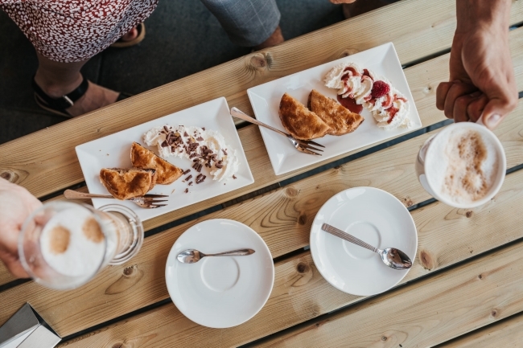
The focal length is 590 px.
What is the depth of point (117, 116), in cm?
88.8
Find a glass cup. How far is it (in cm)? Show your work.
Position in the image: (76, 241)
Edge pixels: (18, 254), (142, 227)
Size in pixels = √((142 − 18)² + (254 − 227)²) = 127 px
Real size ≈ 15.7 cm
Distance = focal length × real size ÷ size in pixels = 590 × 15.7 ÷ 127 = 72.9 cm
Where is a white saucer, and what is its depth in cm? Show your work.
Position in the image: (368, 228)
Edge pixels: (341, 290), (383, 190)
Size in pixels = √((383 − 341)² + (290 − 190)²) = 108 px
Real size ≈ 16.3 cm
Distance = focal length × real size ÷ size in pixels = 590 × 16.3 ÷ 108 = 89.0 cm
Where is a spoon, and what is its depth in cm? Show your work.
Position in the image: (385, 254)
Edge pixels: (322, 225), (411, 266)
Size in pixels = √((411 − 322)² + (266 − 225)²) = 98 px
Real size ≈ 14.6 cm
Distance = focal length × real size ÷ size in pixels = 590 × 14.6 ÷ 98 = 87.9 cm
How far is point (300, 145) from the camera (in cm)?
88.1
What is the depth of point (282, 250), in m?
0.899
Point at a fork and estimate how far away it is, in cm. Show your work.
Position in the image: (137, 200)
Edge pixels: (63, 194), (166, 201)
Size in pixels = √((166 − 63)² + (201 − 194)²) = 103 px
Real size ≈ 15.2 cm
Distance = focal length × real size ÷ size in pixels = 590 × 15.2 ÷ 103 = 87.1 cm
